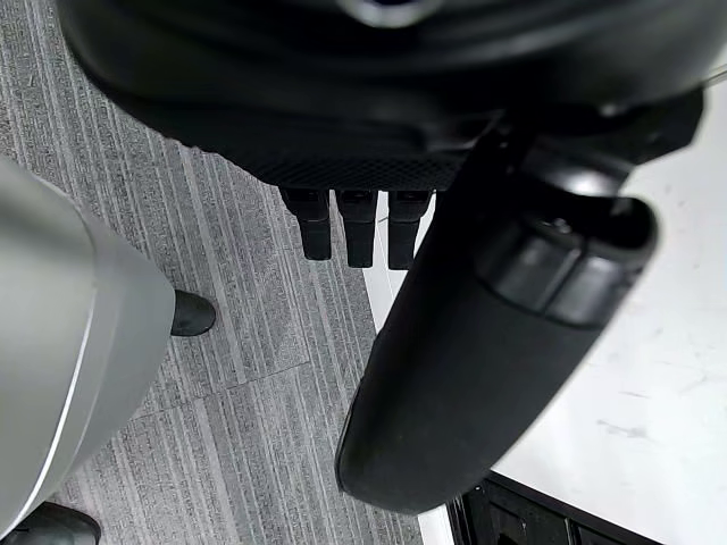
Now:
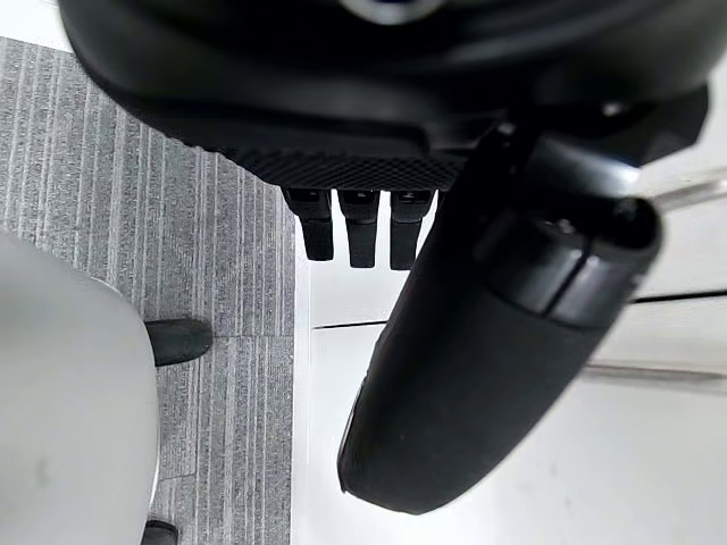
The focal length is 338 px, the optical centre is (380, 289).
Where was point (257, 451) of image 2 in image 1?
[354, 335]
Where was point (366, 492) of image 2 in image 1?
on the gripper
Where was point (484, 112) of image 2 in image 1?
on the gripper
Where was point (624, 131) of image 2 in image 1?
on the gripper
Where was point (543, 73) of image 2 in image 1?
on the gripper
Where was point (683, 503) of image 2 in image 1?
out of view
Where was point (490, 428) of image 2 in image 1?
on the gripper
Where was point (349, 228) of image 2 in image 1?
on the gripper
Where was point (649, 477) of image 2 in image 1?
out of view
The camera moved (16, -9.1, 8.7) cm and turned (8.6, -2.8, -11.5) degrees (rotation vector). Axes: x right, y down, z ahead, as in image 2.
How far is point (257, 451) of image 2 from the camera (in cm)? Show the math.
Same point in image 1: (354, 335)
Lens distortion: small
Corrected for the turn = (354, 335) rotated by (-8.6, 2.8, 11.5) degrees = (356, 383)
Disparity in x = 356 - 257 = 99 px
Pixels from centre = 356 - 380 = -24 px
Depth = (focal length * move right - pixels from centre * move ahead) / disparity = (338 * 16 - (-24) * 8.7) / 99 = (5408 - (-208.8)) / 99 = 5616.8 / 99 = 56.7 cm
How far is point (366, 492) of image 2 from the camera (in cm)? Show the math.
Same point in image 1: it moves with the camera, so can't triangulate
Estimated depth ~ 6.9 cm
